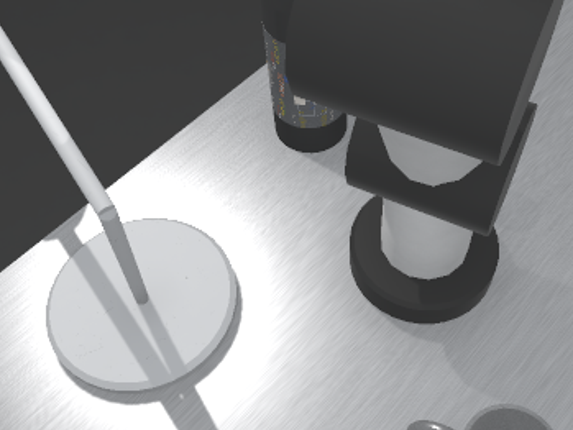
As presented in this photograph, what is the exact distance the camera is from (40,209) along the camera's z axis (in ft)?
5.43

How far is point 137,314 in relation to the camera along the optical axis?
2.130 feet

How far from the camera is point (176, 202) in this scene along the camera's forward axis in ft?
2.40

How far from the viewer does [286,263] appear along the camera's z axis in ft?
2.25

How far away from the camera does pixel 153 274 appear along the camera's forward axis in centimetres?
66.9

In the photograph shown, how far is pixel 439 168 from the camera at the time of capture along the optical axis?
45.7 centimetres

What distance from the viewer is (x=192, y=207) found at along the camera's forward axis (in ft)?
2.39
